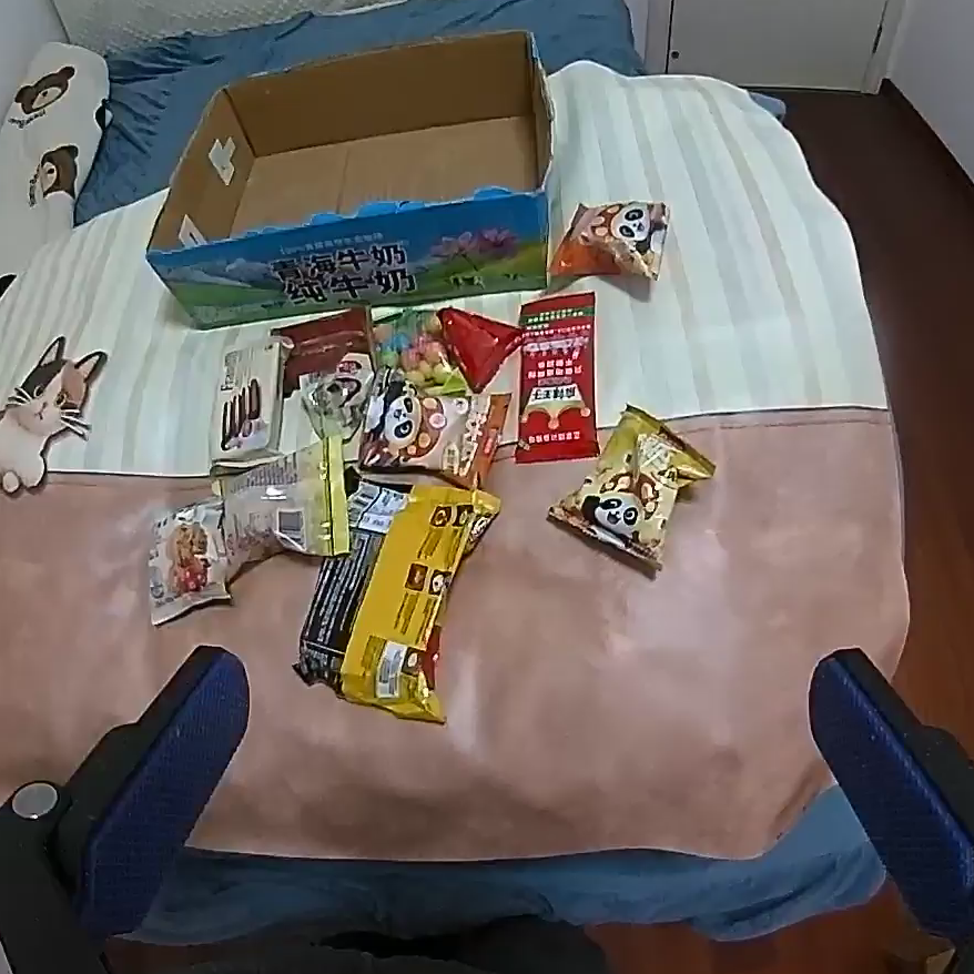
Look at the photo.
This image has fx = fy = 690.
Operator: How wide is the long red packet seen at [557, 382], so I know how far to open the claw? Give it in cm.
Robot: I'd put it at 5.5 centimeters.
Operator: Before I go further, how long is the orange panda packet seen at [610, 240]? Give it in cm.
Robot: That's around 8.2 centimeters.
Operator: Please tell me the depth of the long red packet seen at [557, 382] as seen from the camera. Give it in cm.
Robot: Approximately 49.1 centimeters.
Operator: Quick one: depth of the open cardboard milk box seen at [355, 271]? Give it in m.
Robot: I'd say 0.518 meters.
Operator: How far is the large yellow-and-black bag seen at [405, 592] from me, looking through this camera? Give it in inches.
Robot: The camera is 16.9 inches from the large yellow-and-black bag seen at [405, 592].
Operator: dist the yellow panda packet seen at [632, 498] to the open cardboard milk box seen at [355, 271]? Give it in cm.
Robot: They're about 28.1 centimeters apart.
